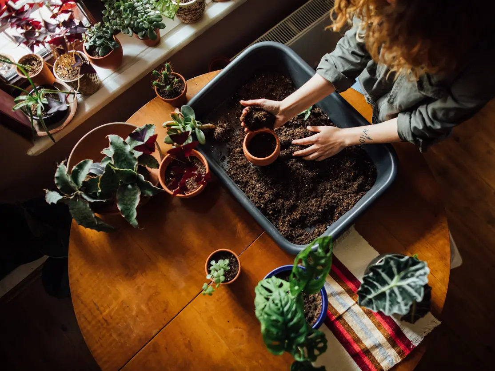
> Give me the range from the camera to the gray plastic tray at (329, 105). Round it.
123 centimeters
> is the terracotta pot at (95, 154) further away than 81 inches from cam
no
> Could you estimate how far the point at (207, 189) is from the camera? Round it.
117 centimeters
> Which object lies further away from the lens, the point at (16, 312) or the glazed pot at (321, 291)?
the point at (16, 312)
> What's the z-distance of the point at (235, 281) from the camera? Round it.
110 centimeters
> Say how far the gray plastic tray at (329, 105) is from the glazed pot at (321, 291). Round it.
55 centimeters
